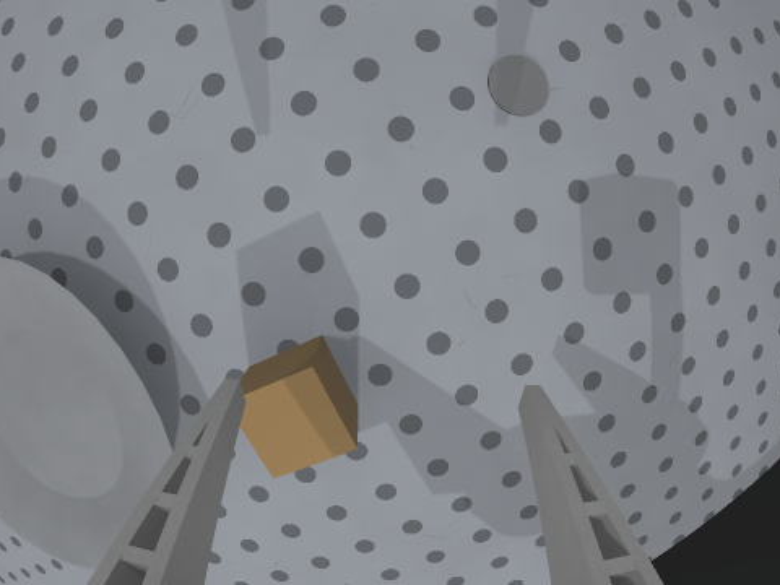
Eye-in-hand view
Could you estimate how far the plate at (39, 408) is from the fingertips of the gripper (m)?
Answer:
approximately 0.170 m
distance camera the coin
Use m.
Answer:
approximately 0.139 m
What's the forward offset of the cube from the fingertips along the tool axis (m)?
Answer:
approximately 0.014 m
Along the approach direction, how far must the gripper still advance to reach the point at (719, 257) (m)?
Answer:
approximately 0.069 m
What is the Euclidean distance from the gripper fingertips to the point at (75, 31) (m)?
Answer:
approximately 0.186 m
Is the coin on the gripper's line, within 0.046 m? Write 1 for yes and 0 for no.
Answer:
0
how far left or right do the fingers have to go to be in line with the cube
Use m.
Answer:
left by 0.026 m
